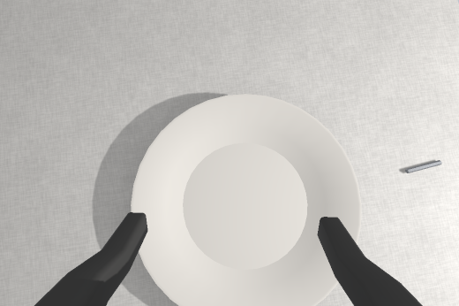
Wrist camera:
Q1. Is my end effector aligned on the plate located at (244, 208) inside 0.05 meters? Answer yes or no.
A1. No

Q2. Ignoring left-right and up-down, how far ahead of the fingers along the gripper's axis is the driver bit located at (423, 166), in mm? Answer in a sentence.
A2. Along the tool axis, the driver bit located at (423, 166) sits beyond the tool tip by 188 millimeters.

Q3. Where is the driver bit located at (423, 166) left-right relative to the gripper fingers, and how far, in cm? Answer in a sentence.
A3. For the fingers to line up with the driver bit located at (423, 166), the hand should shift 22.3 centimeters right.

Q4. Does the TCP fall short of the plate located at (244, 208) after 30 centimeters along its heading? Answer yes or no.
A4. No

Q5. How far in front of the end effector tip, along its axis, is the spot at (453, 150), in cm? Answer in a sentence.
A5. Counting only the direction the gripper points, the spot at (453, 150) is ahead of the jaw tips by 20.5 centimeters.

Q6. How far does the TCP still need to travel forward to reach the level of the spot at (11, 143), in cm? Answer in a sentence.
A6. Counting only the direction the gripper points, the spot at (11, 143) is ahead of the jaw tips by 18.2 centimeters.

